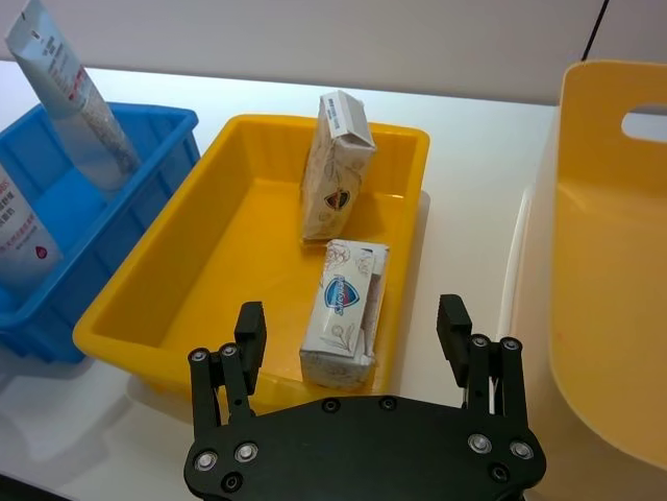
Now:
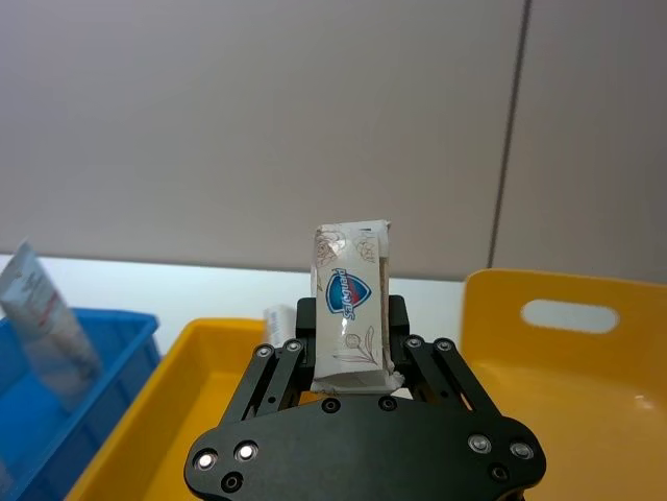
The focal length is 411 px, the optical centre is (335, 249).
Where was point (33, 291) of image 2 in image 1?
[56, 58]
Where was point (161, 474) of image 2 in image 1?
[210, 266]
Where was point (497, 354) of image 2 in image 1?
[574, 173]
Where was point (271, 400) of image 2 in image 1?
on the gripper
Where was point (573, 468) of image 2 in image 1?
[645, 287]
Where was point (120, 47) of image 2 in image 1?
out of view
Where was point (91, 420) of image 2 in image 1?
[136, 207]
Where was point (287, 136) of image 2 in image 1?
out of view
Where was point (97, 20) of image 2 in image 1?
out of view
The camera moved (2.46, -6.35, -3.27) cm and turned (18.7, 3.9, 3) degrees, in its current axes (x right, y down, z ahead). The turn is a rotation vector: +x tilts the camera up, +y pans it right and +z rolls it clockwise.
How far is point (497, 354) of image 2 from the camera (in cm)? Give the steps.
Same point in image 1: (574, 173)
Lens distortion: small
With the camera's turn undone = (574, 173) rotated by (-18.7, -3.9, -3) degrees = (535, 297)
Disparity in y = 297 - 354 = -57 px
Pixels from centre = 297 - 249 = 48 px
Depth = (focal length * move down - pixels from centre * move ahead) / disparity = (411 * (-6.35) - 48 * (-3.27)) / (-57) = (-2609.85 - (-156.96)) / (-57) = -2452.89 / (-57) = 43.0 cm
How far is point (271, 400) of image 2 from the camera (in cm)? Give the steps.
Same point in image 1: it moves with the camera, so can't triangulate
Estimated depth: about 13.3 cm
